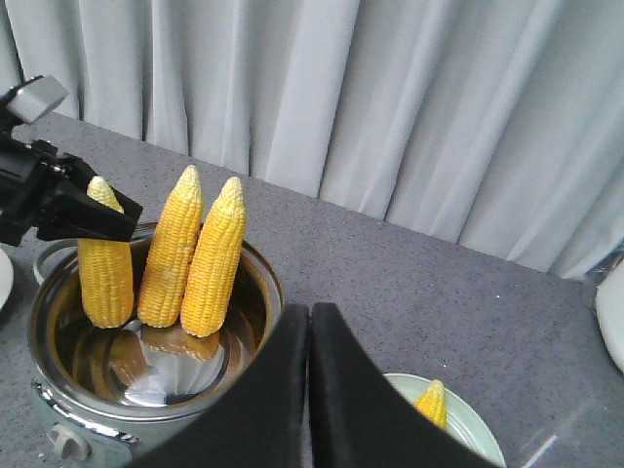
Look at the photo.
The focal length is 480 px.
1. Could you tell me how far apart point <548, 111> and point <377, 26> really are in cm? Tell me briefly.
Estimated: 25.3 centimetres.
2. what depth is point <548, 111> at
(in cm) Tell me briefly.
It's about 64.3 centimetres away.
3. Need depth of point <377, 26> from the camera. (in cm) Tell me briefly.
I'd estimate 65.3 centimetres.
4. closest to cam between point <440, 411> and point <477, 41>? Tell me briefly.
Point <440, 411>, it seems.
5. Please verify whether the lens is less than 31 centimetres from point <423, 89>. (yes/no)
No
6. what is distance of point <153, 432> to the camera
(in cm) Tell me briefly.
40.1 centimetres or so.
